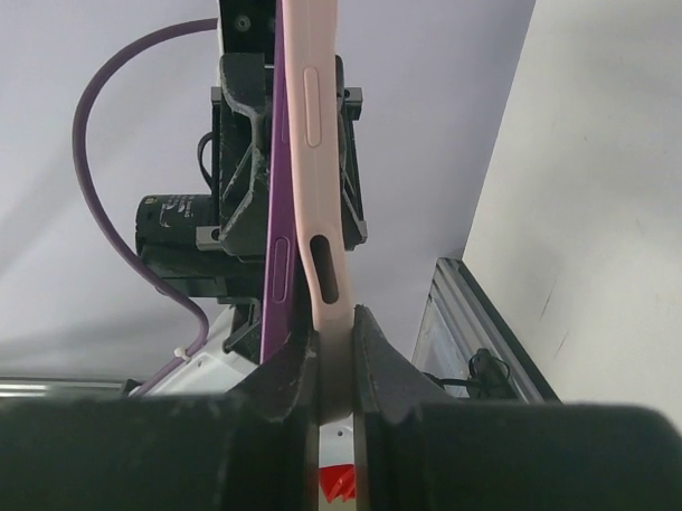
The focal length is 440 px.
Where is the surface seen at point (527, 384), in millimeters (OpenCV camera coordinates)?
(195, 135, 452)

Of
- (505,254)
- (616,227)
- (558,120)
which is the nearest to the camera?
(616,227)

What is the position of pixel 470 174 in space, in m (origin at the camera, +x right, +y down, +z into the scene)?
(0.199, -0.124, 0.674)

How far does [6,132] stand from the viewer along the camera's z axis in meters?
0.573

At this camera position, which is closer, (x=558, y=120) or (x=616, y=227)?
(x=616, y=227)

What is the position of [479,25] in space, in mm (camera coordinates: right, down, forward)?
(181, -303, 573)

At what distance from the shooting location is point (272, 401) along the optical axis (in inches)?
2.84

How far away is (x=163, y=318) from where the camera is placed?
73.7cm

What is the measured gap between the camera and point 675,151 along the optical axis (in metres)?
0.299

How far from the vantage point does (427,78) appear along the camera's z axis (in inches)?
23.60

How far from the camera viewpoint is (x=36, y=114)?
1.851 feet

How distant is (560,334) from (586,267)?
0.070 meters

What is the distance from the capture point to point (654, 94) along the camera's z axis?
12.65 inches

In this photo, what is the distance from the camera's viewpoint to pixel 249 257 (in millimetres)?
190

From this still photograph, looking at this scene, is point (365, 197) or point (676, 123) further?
point (365, 197)

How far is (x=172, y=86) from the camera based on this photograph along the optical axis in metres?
0.558

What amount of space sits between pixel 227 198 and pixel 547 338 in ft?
1.178

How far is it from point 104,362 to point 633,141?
83.4 centimetres

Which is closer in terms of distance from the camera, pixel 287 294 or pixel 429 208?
pixel 287 294

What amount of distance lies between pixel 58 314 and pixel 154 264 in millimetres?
575

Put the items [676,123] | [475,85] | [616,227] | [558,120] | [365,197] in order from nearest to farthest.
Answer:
[676,123] < [616,227] < [558,120] < [475,85] < [365,197]

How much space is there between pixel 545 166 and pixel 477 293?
20.8 centimetres

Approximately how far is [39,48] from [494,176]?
584mm
